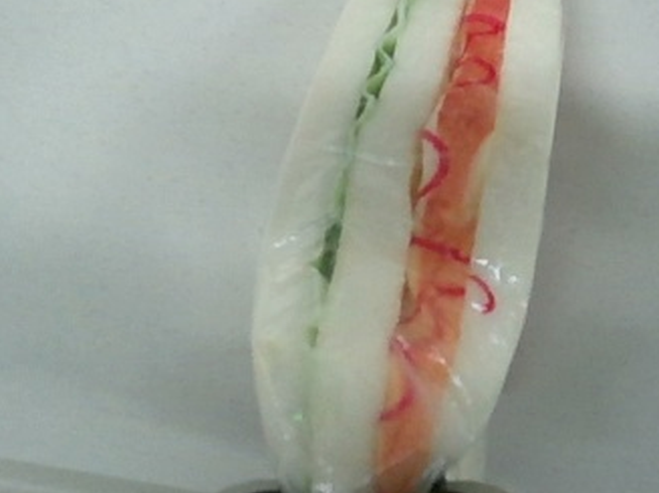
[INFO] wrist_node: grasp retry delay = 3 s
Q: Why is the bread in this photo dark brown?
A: The bread is not dark brown; it is white.
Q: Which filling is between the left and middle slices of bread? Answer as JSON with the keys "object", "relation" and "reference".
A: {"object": "green leafy filling", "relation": "between", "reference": "left and middle slices of bread"}
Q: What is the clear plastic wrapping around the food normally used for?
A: It is normally used to keep food fresh, clean and held together.
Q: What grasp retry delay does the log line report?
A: The log line reports a grasp retry delay of 3 s.
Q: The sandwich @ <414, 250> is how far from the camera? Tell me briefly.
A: Looks like 0.129 m.
